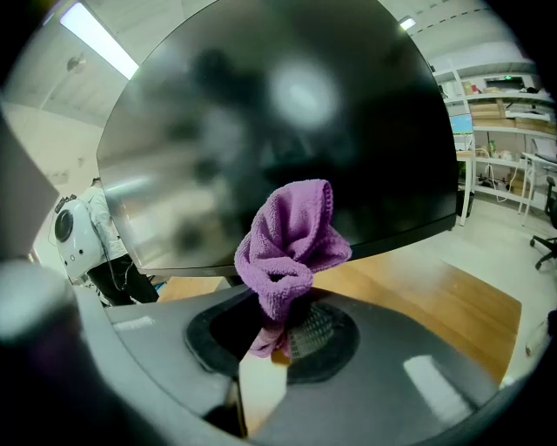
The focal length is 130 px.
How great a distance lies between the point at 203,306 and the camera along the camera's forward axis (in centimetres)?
6.4

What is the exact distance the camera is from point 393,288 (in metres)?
0.18

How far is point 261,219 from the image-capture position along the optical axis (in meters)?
0.10

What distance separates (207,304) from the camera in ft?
0.22

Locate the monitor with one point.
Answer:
(260, 121)

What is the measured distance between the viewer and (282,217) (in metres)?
0.10

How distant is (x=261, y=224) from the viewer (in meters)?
0.10

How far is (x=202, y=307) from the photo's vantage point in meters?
0.06

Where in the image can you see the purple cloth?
(291,240)

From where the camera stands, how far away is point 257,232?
9.5cm
